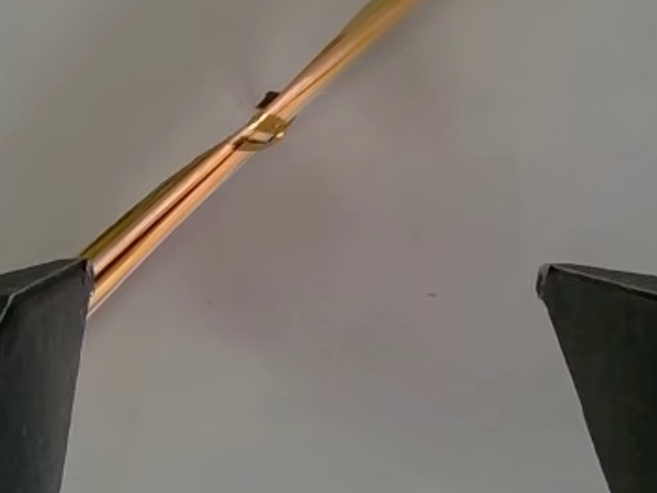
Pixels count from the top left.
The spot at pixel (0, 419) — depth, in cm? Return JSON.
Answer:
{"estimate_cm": 6.8}
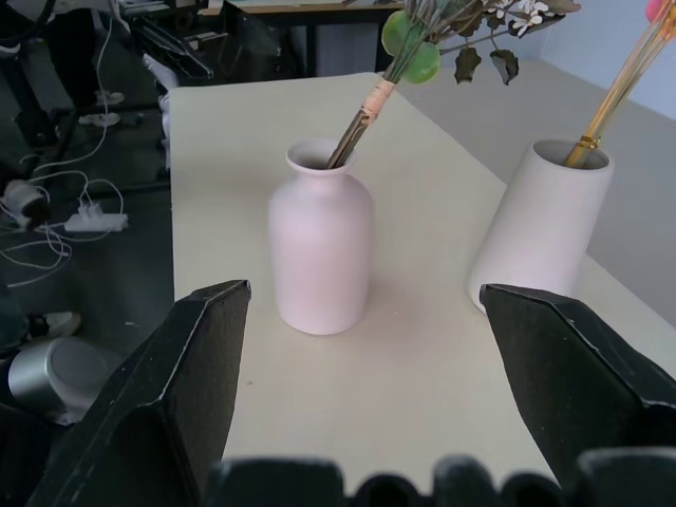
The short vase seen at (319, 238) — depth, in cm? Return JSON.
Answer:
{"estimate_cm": 26.9}
